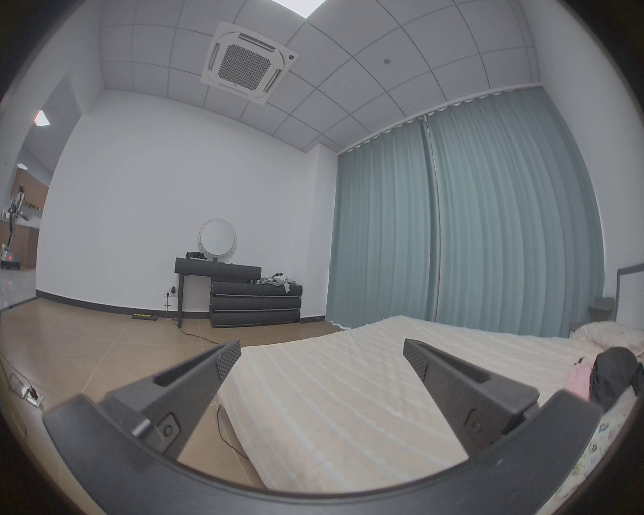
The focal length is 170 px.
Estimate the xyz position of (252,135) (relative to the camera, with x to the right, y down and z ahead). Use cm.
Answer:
(-109.6, -195.3, 230.5)

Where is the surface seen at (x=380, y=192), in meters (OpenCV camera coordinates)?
(0.786, -0.863, 2.161)

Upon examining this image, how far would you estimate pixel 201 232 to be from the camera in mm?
1888

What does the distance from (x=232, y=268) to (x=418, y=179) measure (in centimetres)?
240.9

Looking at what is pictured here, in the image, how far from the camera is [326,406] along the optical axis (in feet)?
1.203

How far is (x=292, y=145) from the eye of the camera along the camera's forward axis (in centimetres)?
274.3

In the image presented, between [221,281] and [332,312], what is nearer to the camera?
[221,281]

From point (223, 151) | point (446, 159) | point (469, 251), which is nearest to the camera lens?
point (469, 251)

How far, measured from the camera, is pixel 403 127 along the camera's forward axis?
6.395ft

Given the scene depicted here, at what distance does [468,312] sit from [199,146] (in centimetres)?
368.4

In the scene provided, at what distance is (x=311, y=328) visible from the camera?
2.272 m

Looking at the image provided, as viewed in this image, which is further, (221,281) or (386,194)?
(386,194)

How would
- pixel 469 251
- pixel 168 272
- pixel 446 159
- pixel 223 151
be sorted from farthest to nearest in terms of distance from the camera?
1. pixel 223 151
2. pixel 168 272
3. pixel 446 159
4. pixel 469 251

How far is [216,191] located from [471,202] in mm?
2970

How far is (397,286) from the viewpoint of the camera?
6.009 feet

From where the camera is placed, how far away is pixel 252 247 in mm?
2356

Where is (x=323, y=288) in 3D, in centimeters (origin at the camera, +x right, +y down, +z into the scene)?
(3.4, 47.0, 265.4)

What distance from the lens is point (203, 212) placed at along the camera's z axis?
1933 millimetres

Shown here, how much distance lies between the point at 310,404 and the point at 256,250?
2.266 meters

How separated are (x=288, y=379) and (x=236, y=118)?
3.188 m

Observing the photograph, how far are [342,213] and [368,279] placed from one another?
44.39 inches

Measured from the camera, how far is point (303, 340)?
824 mm

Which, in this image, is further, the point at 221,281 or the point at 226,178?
the point at 226,178
